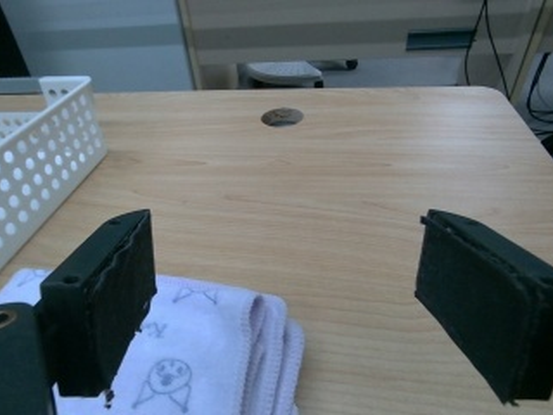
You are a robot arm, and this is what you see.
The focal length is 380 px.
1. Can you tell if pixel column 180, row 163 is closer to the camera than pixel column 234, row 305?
No.
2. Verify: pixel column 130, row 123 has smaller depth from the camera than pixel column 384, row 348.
No.
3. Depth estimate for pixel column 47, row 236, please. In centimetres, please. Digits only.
29.9
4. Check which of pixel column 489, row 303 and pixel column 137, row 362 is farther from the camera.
pixel column 137, row 362
